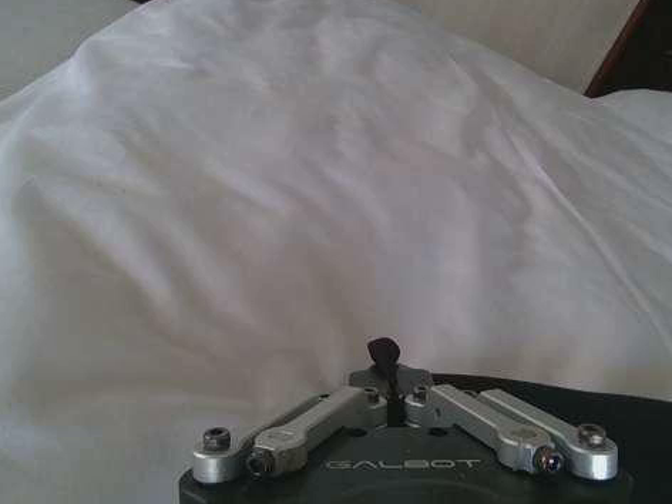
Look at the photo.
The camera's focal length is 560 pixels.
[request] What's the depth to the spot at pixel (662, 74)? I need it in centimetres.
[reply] 320.8 cm
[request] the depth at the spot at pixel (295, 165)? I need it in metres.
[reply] 0.340 m
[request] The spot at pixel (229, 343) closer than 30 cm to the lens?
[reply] yes
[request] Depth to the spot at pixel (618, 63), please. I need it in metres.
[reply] 3.284 m
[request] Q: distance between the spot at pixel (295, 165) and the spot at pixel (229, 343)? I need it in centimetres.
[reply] 16.1 cm
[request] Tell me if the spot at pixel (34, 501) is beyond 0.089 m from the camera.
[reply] yes
